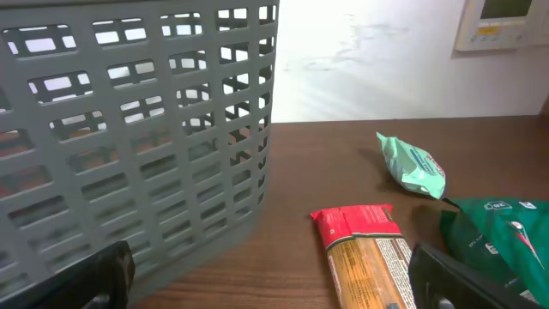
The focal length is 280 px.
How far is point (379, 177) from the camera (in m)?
0.421
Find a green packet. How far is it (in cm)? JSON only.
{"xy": [509, 220], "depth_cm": 23.5}
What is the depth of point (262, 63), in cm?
21.2
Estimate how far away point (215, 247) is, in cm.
29.7
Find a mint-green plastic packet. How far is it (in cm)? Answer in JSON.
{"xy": [416, 171], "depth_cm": 36.0}
